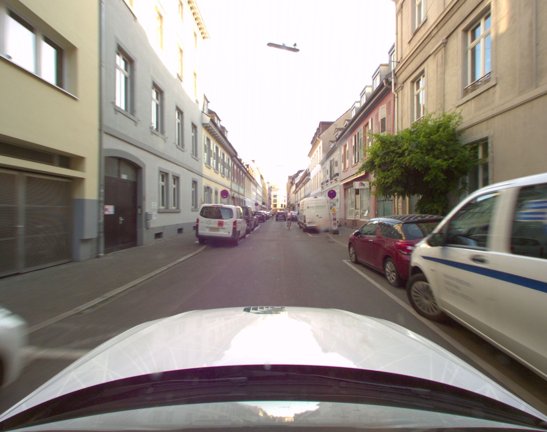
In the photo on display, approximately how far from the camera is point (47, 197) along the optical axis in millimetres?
6115

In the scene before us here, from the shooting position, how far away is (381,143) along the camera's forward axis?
9033 mm

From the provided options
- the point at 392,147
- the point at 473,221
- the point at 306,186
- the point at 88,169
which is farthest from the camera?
the point at 306,186

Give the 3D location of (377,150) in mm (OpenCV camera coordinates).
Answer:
(3571, -2248, 8985)

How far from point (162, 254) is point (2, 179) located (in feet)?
15.6

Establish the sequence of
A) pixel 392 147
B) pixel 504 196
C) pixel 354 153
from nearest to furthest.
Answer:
pixel 504 196 < pixel 392 147 < pixel 354 153

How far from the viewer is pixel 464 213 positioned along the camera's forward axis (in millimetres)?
3019

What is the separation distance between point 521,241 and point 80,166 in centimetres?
905

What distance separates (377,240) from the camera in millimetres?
6186

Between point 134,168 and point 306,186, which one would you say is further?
point 306,186

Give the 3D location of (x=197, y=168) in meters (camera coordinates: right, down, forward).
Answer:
(-5.34, -3.25, 17.36)

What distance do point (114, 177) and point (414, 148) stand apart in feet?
33.0

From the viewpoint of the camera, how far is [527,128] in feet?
20.6

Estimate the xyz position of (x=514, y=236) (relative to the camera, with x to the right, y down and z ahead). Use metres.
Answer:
(2.04, 0.17, 2.29)

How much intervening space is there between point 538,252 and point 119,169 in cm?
1063

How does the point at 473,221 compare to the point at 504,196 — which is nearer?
the point at 504,196

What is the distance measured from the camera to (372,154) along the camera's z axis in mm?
9255

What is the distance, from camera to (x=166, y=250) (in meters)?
9.89

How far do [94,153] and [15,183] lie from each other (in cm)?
225

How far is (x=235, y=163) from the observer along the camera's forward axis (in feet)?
106

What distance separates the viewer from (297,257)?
29.1ft

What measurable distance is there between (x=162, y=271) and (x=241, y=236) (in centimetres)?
674
